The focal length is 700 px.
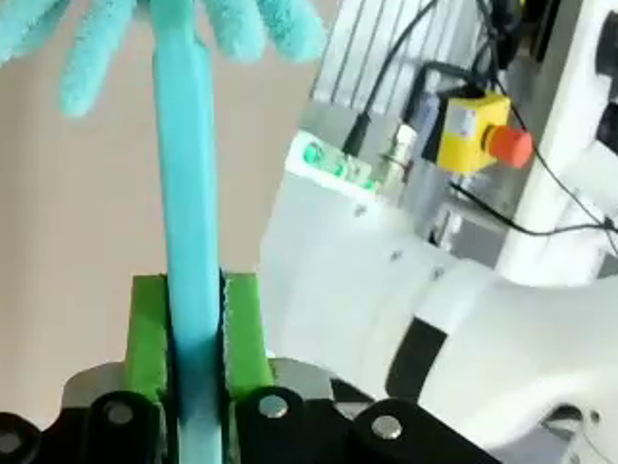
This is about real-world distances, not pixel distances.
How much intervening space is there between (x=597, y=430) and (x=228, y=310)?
1.010ft

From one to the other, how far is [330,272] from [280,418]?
0.348 m

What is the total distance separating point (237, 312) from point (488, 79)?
2.255 ft

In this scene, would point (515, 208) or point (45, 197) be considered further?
point (515, 208)

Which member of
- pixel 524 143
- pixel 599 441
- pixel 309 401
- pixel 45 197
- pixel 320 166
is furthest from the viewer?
pixel 524 143

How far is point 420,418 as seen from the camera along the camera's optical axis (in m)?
0.110

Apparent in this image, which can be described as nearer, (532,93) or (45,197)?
(45,197)

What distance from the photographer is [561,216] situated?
825 millimetres

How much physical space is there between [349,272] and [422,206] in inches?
12.85

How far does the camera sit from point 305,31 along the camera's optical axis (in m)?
0.123

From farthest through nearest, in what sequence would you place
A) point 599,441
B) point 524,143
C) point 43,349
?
point 524,143 → point 599,441 → point 43,349

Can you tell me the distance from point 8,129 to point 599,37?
0.737 metres

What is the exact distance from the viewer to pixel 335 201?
0.486 m

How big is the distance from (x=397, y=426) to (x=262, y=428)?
0.069 feet

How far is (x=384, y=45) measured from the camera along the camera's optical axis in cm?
59.5

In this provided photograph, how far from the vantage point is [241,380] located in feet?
0.390

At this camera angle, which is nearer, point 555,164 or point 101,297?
point 101,297

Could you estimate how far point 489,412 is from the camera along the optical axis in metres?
0.394

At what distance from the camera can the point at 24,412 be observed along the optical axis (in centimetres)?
25.1

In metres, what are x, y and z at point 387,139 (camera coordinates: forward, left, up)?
(0.552, -0.064, 0.072)

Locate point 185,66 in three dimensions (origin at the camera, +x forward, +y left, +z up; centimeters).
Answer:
(11.4, 2.1, 2.8)

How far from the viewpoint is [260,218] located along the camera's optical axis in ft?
1.032

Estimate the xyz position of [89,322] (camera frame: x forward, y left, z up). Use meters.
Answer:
(0.258, 0.083, -0.036)
